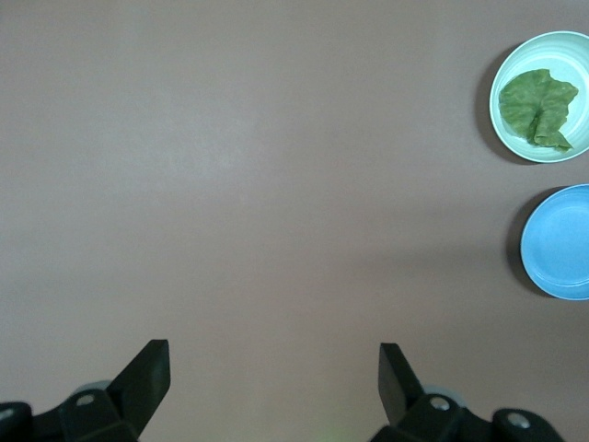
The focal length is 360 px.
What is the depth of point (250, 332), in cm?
65.3
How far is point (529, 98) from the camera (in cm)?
56.8
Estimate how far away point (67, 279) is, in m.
0.651
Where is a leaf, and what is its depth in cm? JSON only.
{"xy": [535, 100], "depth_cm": 56.8}
